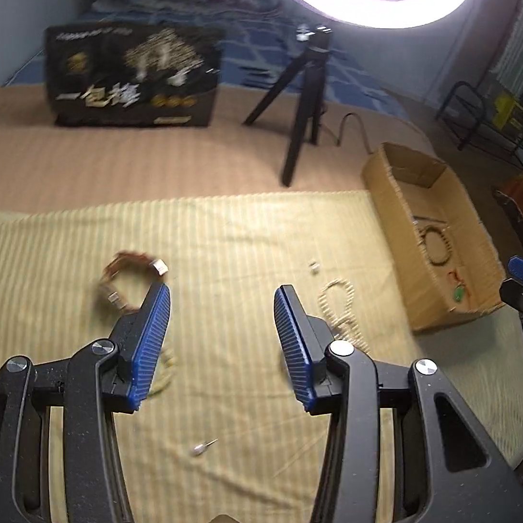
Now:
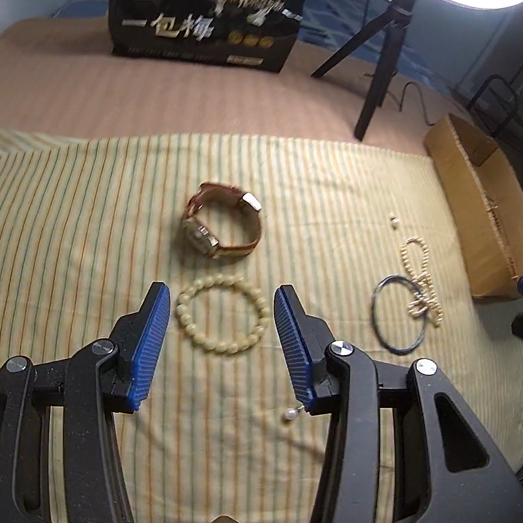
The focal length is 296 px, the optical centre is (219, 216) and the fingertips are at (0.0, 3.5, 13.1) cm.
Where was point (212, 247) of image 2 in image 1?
[121, 309]
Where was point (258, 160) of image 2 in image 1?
[173, 223]
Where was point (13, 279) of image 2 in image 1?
out of view
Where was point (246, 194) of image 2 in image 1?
[154, 260]
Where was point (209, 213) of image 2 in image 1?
[125, 278]
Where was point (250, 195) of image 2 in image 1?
[158, 260]
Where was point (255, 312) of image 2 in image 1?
[163, 362]
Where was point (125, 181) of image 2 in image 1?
[58, 252]
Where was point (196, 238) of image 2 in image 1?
[110, 302]
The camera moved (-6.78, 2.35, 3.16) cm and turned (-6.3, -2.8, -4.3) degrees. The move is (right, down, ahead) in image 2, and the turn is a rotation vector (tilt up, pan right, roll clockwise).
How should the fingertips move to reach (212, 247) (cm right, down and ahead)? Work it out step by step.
Same point in image 1: (121, 309)
Lens distortion: too large to triangulate
Estimated depth ~ 20.1 cm
Right of the camera = (x - centre x) * depth / focal length = (212 - 219) * 20.1 / 296 = -0.5 cm
Down from the camera = (y - centre y) * depth / focal length = (247 - 216) * 20.1 / 296 = 2.1 cm
From the fingertips = (right, down, depth) - fingertips = (-0.5, 2.1, 20.1) - (0.0, 3.5, 13.1) = (-0.5, -1.4, 7.0) cm
If I closed now, would that point be between the fingertips? no
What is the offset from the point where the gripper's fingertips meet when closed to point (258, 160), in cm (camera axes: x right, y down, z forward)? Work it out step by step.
Same point in image 1: (173, 223)
Lens distortion: small
Corrected for the turn = (173, 223) rotated by (6.3, 2.8, 4.3) degrees = (188, 188)
Disparity in x = 188 - 258 = -70 px
Pixels from centre = 188 - 219 = -31 px
Depth = (focal length * move right - pixels from centre * move ahead) / disparity = (296 * (-6.78) - (-31) * 3.16) / (-70) = (-2006.88 - (-97.96)) / (-70) = -1908.92 / (-70) = 27.3 cm
Right of the camera = (x - centre x) * depth / focal length = (258 - 219) * 27.3 / 296 = 3.6 cm
Down from the camera = (y - centre y) * depth / focal length = (160 - 216) * 27.3 / 296 = -5.2 cm
From the fingertips = (right, down, depth) - fingertips = (3.6, -5.2, 27.3) - (0.0, 3.5, 13.1) = (3.6, -8.7, 14.2) cm
If I closed now, would that point be between the fingertips? no
